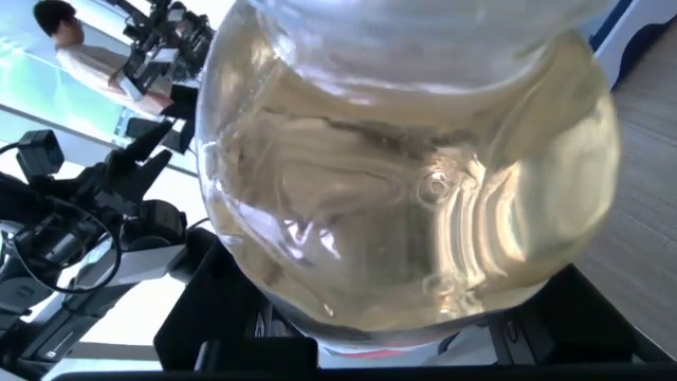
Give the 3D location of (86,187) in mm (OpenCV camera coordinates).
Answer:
(-287, -3, 392)

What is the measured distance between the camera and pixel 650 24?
0.925 ft

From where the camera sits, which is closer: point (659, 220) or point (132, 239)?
point (659, 220)

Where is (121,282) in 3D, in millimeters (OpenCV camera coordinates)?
(-276, 117, 436)

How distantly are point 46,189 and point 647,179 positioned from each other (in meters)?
0.598

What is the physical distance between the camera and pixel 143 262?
0.434 m

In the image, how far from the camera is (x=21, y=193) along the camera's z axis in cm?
37.1

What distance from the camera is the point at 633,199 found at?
29.6 centimetres

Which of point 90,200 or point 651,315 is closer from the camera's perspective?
point 651,315

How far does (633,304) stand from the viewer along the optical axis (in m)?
0.271

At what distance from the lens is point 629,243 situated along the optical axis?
28.6 cm

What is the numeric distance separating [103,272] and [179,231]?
9.8 centimetres

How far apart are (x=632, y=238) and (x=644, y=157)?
75 mm

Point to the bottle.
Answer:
[401,181]

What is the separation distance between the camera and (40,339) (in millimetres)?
450

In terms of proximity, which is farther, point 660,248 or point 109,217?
point 109,217

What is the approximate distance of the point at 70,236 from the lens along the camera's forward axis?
0.397 m
